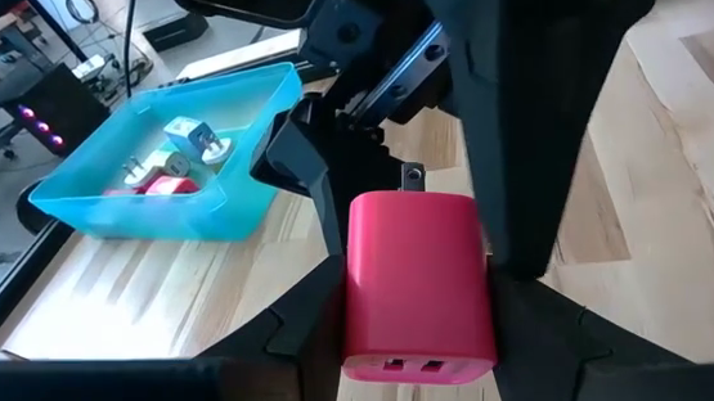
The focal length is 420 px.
Operator: Please verify whether the lens is less than 90 inches from the spot at x=98, y=73. Yes or no?
Robot: No.
Operator: Is the spot at x=41, y=144 nearer the camera than the spot at x=538, y=157, or is it the reverse?
Robot: The spot at x=538, y=157, by the look of it.
Operator: Could you estimate how far the spot at x=104, y=175 is from the camera?
Robot: It's about 19.9 inches away.
Operator: Guess how far the spot at x=546, y=157 is from the lens.
Robot: It's 3.3 inches away.
Operator: Is it the spot at x=501, y=345 or the spot at x=620, y=310 that's farther from the camera?
Robot: I'd go with the spot at x=620, y=310.
Operator: How far is the spot at x=501, y=345 to the spot at x=546, y=157?
Robot: Around 1.6 inches.
Operator: I want to know how far the spot at x=104, y=175 is from the spot at x=98, y=73.
Robot: About 134.7 inches.
